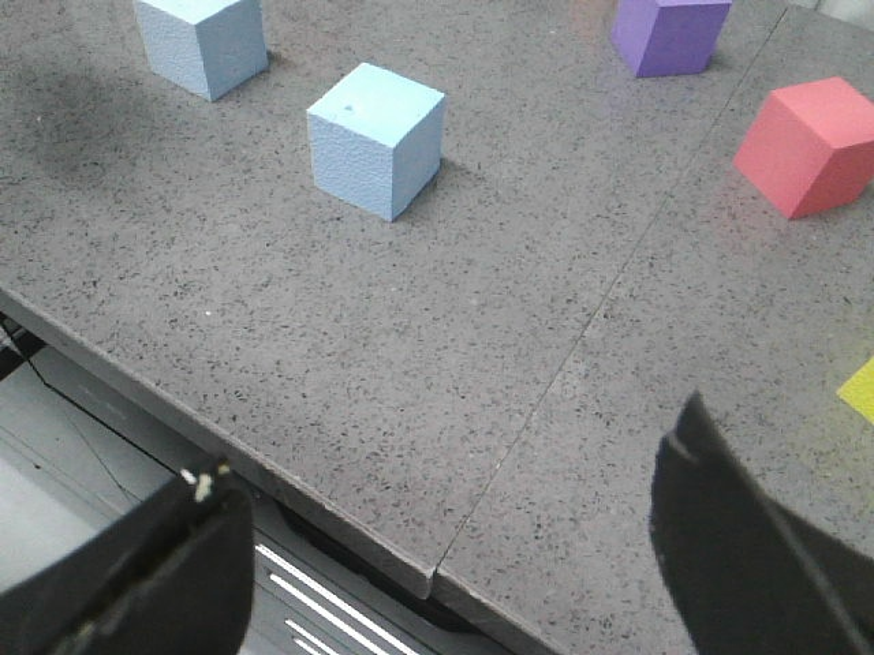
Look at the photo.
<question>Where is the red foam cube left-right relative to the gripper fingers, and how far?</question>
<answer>Right by 22.8 cm</answer>
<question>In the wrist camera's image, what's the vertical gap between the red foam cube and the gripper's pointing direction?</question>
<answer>Up by 1.5 cm</answer>
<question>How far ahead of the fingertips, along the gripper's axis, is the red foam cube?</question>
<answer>33.6 cm</answer>
